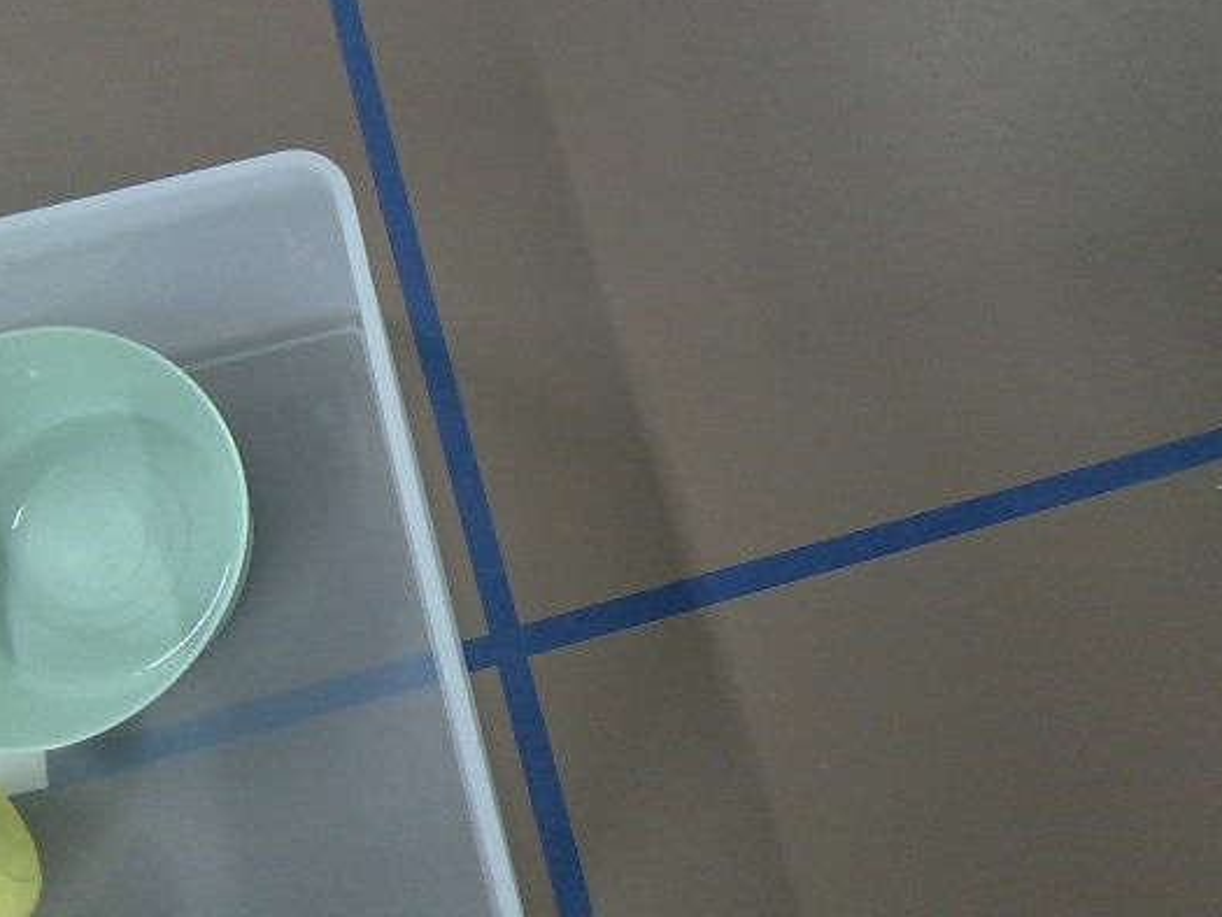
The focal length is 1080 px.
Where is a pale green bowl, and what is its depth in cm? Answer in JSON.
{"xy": [47, 492], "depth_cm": 35.3}
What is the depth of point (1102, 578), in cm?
35.3
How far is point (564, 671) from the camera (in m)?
0.34
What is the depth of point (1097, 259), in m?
0.38
